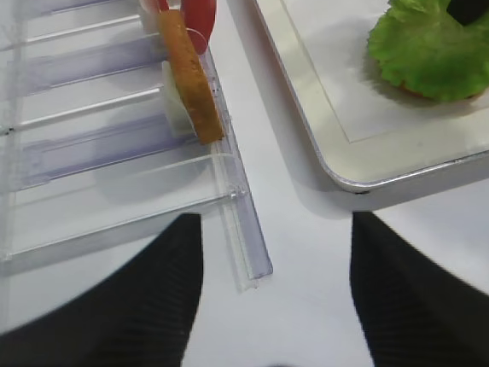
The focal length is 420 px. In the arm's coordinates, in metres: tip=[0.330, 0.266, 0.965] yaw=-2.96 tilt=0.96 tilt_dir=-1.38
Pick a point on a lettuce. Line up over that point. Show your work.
Lettuce: pixel (446, 61)
Where the gripper would land: (276, 332)
Offset right in the picture ≈ 0.124 m
Offset up in the picture ≈ 0.170 m
Picture right, in the arm's axes = (cos(yaw), sin(yaw)) = (cos(-2.96), sin(-2.96)) = (-0.984, -0.181)
Picture up, in the arm's axes = (-sin(yaw), cos(yaw)) = (0.181, -0.984)
Move = offset right · picture right + offset up · picture up = 0.124 · (-0.984, -0.181) + 0.170 · (0.181, -0.984) = (-0.091, -0.190) m
Goal = tip + move = (0.330, 0.266) + (-0.091, -0.190) = (0.239, 0.076) m
Distance to move = √((-0.091)² + (-0.190)²) = 0.211 m
Lined up before moving (within 0.02 m)? 0.211 ≥ 0.02, so no
